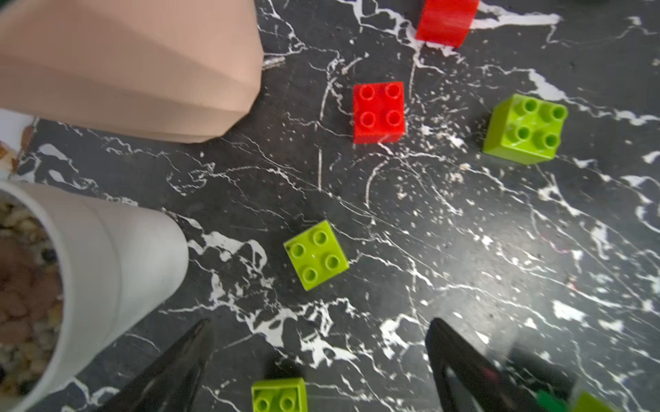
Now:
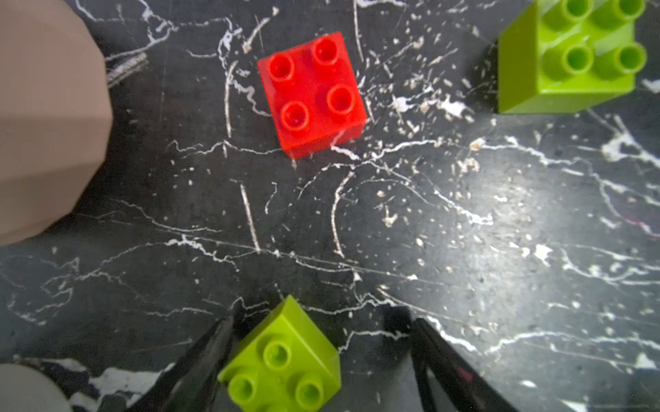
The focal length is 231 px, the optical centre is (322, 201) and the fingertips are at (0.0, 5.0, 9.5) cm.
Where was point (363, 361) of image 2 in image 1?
[364, 272]
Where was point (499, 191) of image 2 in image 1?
[470, 198]
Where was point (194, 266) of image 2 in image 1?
[280, 188]
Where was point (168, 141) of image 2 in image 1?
[284, 112]
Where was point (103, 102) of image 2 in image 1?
[257, 79]
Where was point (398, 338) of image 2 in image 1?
[388, 265]
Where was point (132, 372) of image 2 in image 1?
[227, 238]
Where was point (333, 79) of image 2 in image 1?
[392, 106]
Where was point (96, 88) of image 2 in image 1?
[256, 70]
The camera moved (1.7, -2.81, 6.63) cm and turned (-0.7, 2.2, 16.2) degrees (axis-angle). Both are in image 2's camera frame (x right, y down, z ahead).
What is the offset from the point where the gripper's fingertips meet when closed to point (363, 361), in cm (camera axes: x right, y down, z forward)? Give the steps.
Match in image 1: (364, 272)
Lens distortion: small
With the camera's turn undone = (364, 272) rotated by (0.7, -2.2, -16.2) degrees = (372, 255)
Parallax in y = 255 - 361 = -106 px
Pixels from centre = 255 - 201 = 54 px
Depth = (focal length × move down - pixels from centre × move ahead) / parallax = (231 × (-2.81) - 54 × 6.63) / (-106) = (-649.11 - 358.02) / (-106) = -1007.13 / (-106) = 9.5 cm
Right of the camera ≈ 1.7 cm
Down from the camera ≈ 6.2 cm
From the fingertips = (right, down, depth) - fingertips = (1.7, 6.2, 9.5) - (0.0, 5.0, 9.5) = (1.7, 1.2, 0.0) cm
Between the fingers? maybe
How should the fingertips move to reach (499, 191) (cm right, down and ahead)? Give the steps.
Match in image 1: (470, 198)
Lens distortion: small
With the camera's turn undone = (470, 198) rotated by (0.7, -2.2, -16.2) degrees = (451, 156)
Parallax in x = 451 - 499 = -48 px
Pixels from centre = 451 - 322 = 129 px
Depth = (focal length × move right - pixels from centre × move ahead) / parallax = (231 × 1.7 - 129 × 6.63) / (-48) = (392.7 - 855.27) / (-48) = -462.57 / (-48) = 9.6 cm
Right of the camera = (x - centre x) × depth / focal length = (499 - 322) × 9.6 / 231 = 7.4 cm
Down from the camera = (y - centre y) × depth / focal length = (191 - 201) × 9.6 / 231 = -0.4 cm
From the fingertips = (right, down, depth) - fingertips = (7.4, -0.4, 9.6) - (0.0, 5.0, 9.5) = (7.4, -5.4, 0.1) cm
Between the fingers? no
